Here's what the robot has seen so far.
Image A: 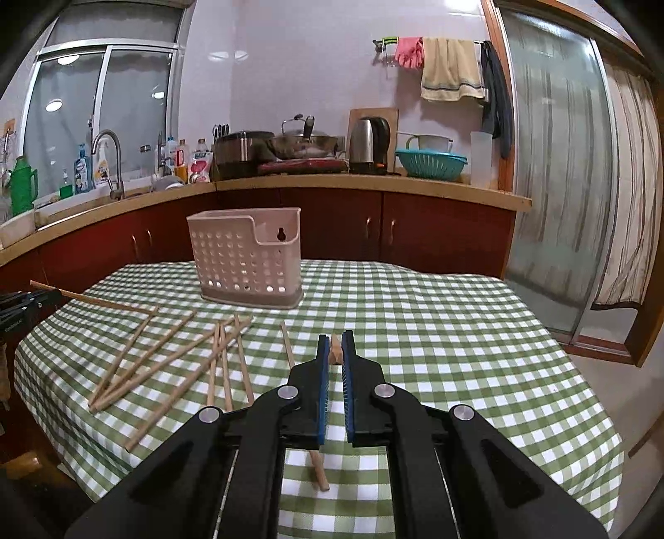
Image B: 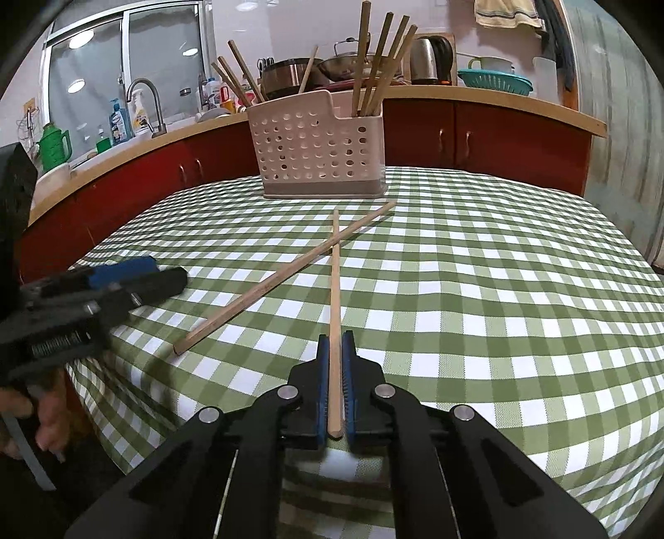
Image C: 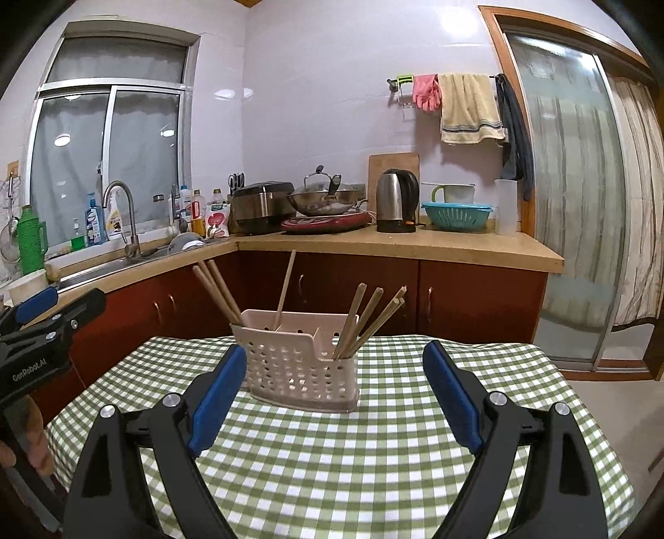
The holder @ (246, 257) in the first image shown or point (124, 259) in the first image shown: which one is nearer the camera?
holder @ (246, 257) in the first image shown
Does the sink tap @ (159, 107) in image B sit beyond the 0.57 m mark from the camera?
yes
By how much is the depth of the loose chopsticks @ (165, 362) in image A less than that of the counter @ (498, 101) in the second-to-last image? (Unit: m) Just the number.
0.132
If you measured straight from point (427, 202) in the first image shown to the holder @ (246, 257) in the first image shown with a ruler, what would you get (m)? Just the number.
0.492
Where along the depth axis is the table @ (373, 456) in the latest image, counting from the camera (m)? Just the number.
0.274
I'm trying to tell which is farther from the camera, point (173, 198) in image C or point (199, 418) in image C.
point (173, 198) in image C
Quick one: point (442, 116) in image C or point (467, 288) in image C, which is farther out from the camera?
point (442, 116) in image C
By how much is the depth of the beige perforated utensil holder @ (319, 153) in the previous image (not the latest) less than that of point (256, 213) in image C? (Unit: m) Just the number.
0.786
